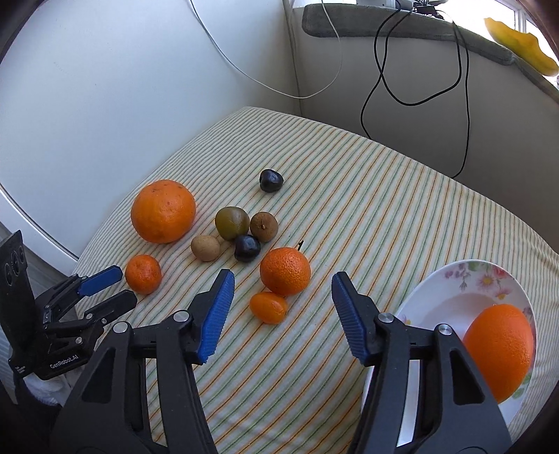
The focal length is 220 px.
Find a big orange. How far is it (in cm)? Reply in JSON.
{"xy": [284, 268], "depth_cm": 14.5}
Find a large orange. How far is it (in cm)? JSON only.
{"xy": [164, 209], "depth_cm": 18.2}
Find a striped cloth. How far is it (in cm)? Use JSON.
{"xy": [371, 213], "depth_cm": 19.3}
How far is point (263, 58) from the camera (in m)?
0.352
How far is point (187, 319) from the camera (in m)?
0.071
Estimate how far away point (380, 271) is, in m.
0.160
